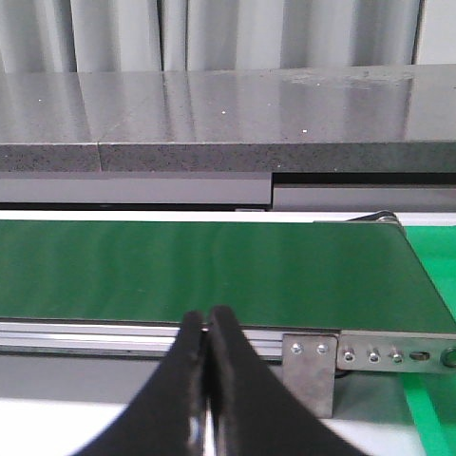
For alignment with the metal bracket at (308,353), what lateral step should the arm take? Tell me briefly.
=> Approximately 2.5 inches to the right.
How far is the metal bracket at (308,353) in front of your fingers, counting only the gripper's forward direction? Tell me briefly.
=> Roughly 5.6 inches.
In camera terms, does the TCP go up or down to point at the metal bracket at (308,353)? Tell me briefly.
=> Camera frame says down.
